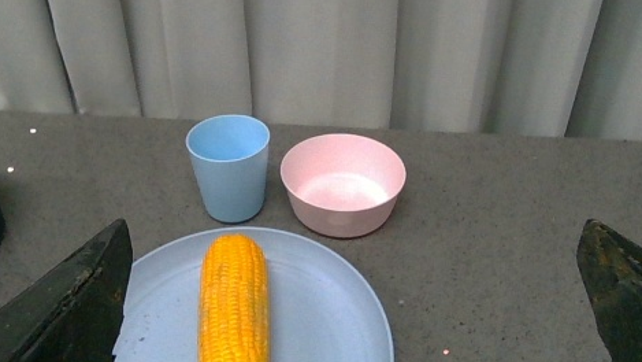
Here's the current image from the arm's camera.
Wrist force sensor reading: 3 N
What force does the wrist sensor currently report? 3 N.
wrist camera vertical offset from the gripper axis to the corn near (234, 328)
Tell me briefly. 24.3 cm down in the tool frame.
Is the plate near (326, 351) at a distance of less than 50 cm from the tips of the gripper fingers? (Y/N) Y
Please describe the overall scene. Several items of tableware and a yellow ear of corn are arranged on a dark grey-brown surface, with a pale curtain hanging behind them. The corn lies on a light-coloured round plate, and a blue cup and a pink bowl stand behind it. Dark gripper fingers are visible at the left and right edges of the view.
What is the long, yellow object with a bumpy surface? An ear of corn.
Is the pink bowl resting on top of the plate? No, it is not.
